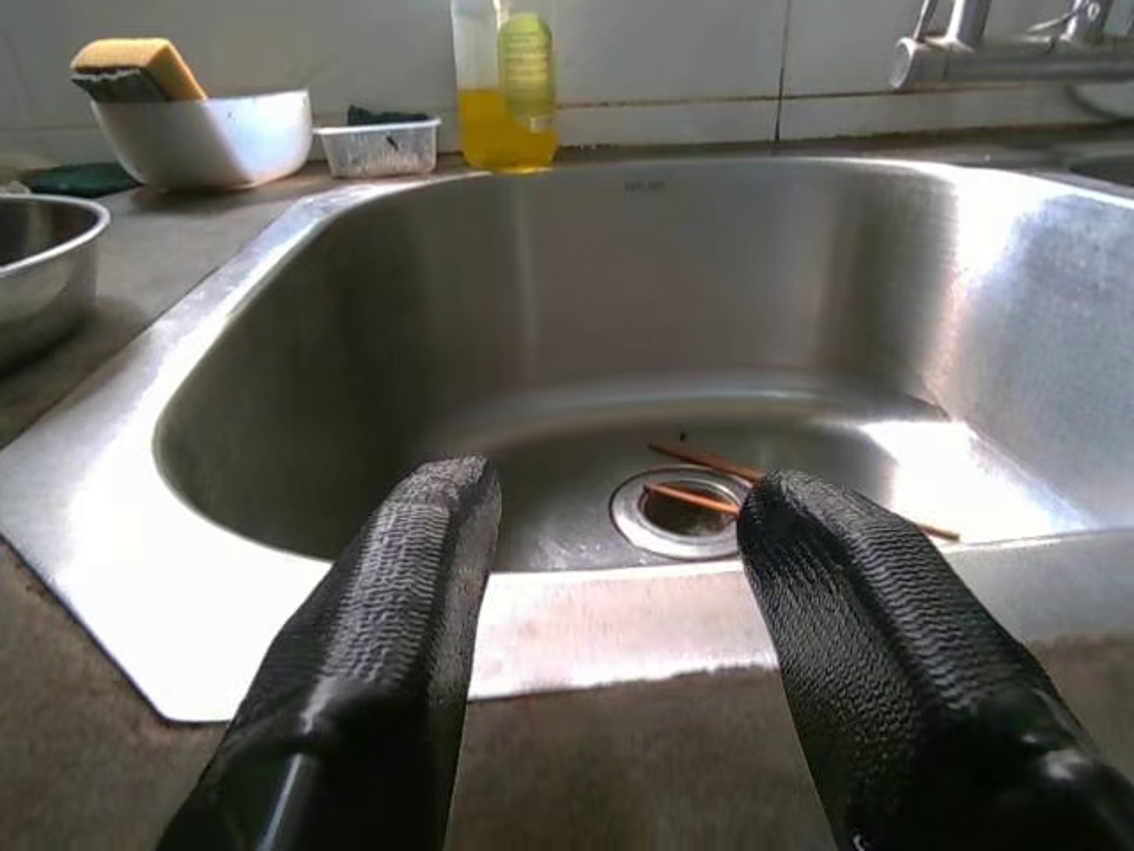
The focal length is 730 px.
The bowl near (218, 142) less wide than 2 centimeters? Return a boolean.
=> False
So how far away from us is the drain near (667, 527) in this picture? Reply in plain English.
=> The distance between the lens and the drain near (667, 527) is 47.4 centimeters.
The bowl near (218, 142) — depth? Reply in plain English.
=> The distance from the camera to the bowl near (218, 142) is 43.1 centimeters.
